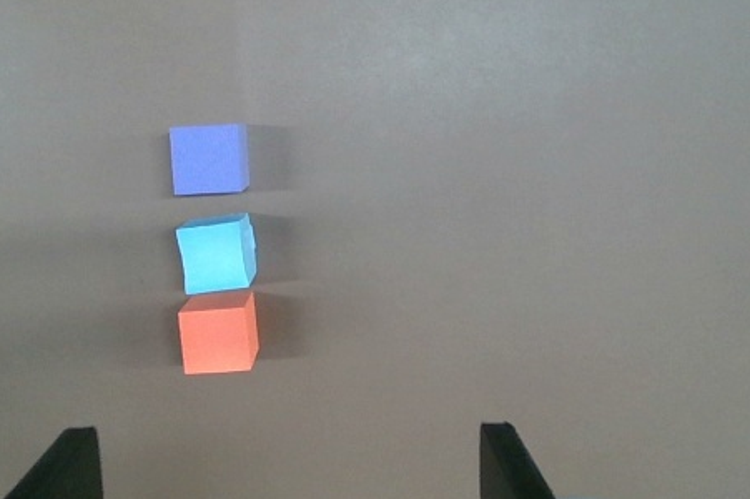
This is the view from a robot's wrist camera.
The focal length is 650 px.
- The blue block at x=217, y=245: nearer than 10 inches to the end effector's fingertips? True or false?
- False.
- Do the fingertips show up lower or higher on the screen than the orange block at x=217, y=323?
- Lower.
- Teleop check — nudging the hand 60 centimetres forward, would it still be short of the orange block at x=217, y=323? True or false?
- False.
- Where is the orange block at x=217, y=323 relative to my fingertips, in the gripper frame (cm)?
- Left by 9.2 centimetres, down by 10.0 centimetres, forward by 41.7 centimetres.
